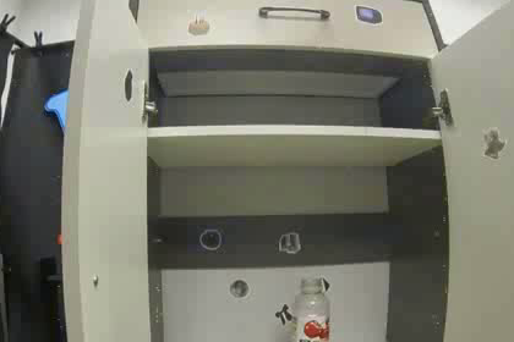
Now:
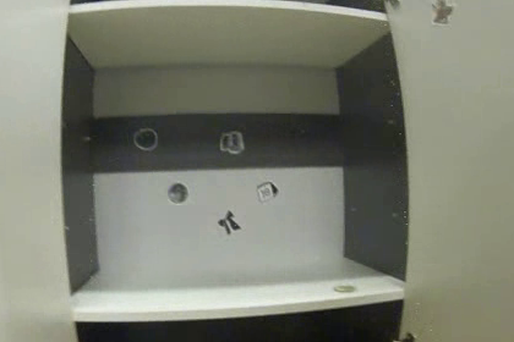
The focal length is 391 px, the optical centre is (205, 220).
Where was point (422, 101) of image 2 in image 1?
[465, 225]
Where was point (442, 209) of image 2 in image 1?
[472, 323]
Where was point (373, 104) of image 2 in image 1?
[421, 203]
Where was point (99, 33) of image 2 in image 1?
[171, 147]
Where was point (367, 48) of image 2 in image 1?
[419, 154]
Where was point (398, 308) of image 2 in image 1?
out of view
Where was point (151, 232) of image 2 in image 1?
[214, 325]
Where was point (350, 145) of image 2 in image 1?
[397, 243]
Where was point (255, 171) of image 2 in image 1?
[309, 268]
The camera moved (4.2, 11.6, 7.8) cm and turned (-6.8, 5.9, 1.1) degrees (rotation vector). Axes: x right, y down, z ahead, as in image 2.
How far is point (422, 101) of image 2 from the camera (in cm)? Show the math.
Match in image 1: (465, 225)
Lens distortion: too large to triangulate
Estimated depth ~ 42.6 cm
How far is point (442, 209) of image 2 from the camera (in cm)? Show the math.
Match in image 1: (472, 323)
Lens distortion: too large to triangulate
Estimated depth ~ 40.8 cm
